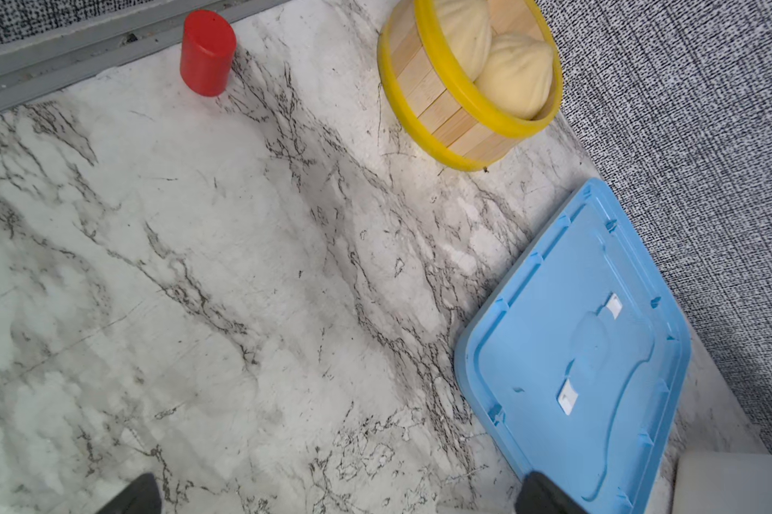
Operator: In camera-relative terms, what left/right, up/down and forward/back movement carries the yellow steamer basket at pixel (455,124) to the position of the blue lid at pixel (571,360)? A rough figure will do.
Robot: right by 5 inches; down by 8 inches; forward by 2 inches
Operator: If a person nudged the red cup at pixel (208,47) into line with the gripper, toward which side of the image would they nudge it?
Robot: right
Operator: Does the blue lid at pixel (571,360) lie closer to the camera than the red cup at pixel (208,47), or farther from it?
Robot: farther
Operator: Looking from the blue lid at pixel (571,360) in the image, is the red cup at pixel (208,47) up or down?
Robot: up
